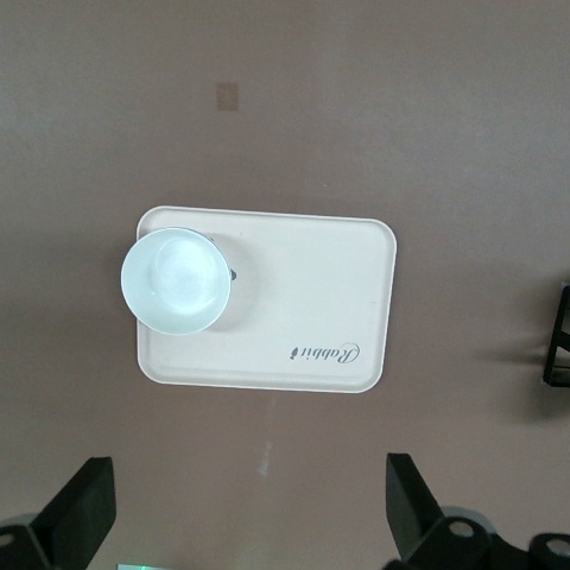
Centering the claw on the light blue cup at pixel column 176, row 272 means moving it 0.113 meters left and 0.050 meters up.
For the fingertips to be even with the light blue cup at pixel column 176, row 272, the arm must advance 0.379 meters.
